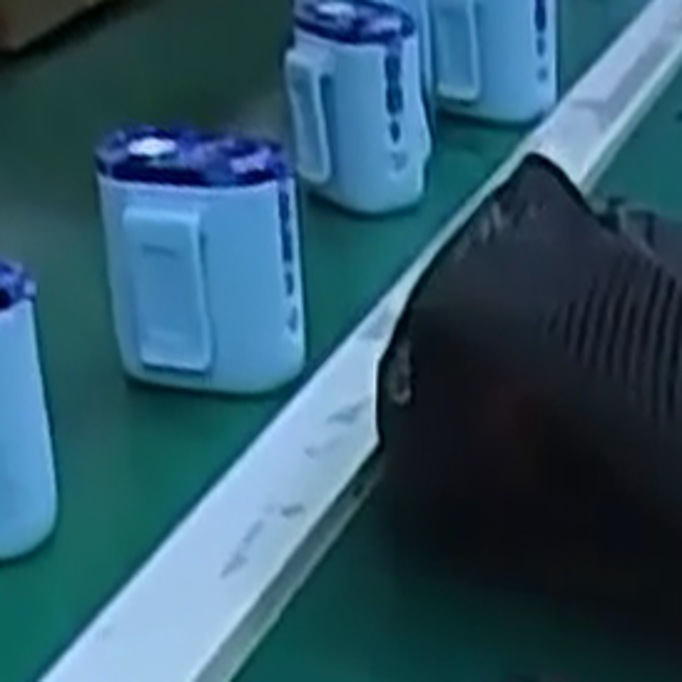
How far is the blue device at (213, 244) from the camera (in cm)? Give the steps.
Opposite edges: (200, 130), (200, 391)
Physical size ≈ 9.1 cm
Size in pixels = 391 - 130 = 261 px
Focal length ≈ 1960 px
Depth = focal length * physical size / size in pixels = 1960 * 9.1 / 261 = 68.3 cm
